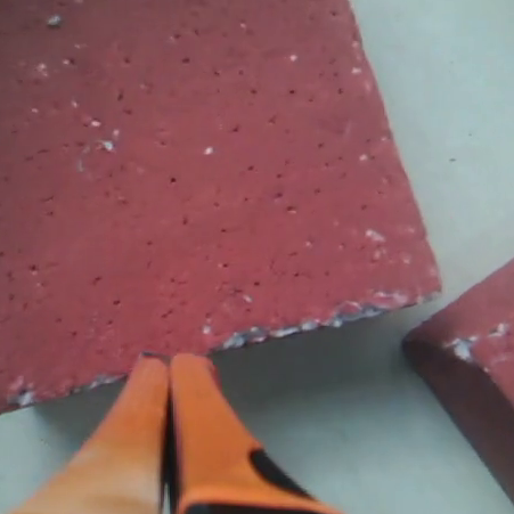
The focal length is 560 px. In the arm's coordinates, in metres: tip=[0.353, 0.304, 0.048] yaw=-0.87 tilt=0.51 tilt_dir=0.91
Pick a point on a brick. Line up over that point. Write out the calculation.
Brick: at (476, 352)
Where the gripper would land: (190, 374)
Error right in the picture ≈ 0.069 m
Error up in the picture ≈ 0.011 m
Picture right, in the arm's axes = (cos(yaw), sin(yaw)) = (cos(-0.87), sin(-0.87)) = (0.645, -0.764)
Picture up, in the arm's axes = (-sin(yaw), cos(yaw)) = (0.764, 0.645)
Move = error right × picture right + error up × picture up = 0.069 × (0.645, -0.764) + 0.011 × (0.764, 0.645) = (0.053, -0.046) m
Target = tip + move = (0.353, 0.304) + (0.053, -0.046) = (0.406, 0.258) m
Length of the move = √(0.053² + (-0.046)²) = 0.070 m
Already lined up (within 0.02 m)? 0.070 ≥ 0.02, so no
